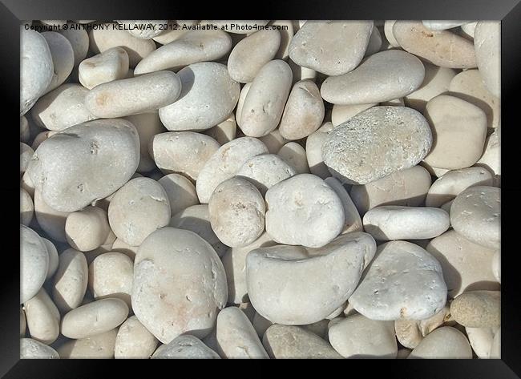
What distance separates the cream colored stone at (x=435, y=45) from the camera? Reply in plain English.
It's 0.480 metres away.

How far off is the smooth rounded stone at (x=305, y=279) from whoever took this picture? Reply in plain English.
The smooth rounded stone at (x=305, y=279) sits about 0.438 metres away.

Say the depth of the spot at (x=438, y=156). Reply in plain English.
It's roughly 0.487 metres from the lens.

